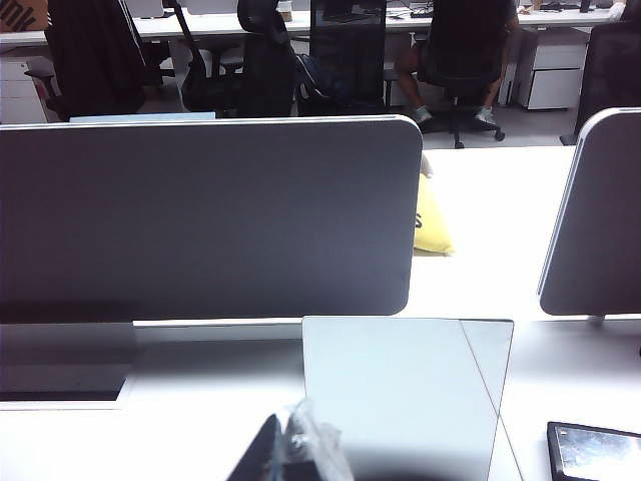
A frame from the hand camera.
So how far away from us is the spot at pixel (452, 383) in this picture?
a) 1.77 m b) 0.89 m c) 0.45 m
c)
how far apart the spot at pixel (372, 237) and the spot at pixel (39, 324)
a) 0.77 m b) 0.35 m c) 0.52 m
c)
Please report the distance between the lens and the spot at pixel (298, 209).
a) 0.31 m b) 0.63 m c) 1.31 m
b)
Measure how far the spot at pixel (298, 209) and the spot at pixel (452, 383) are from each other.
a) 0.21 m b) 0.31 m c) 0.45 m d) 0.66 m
b)
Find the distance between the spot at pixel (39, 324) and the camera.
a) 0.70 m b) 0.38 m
a)
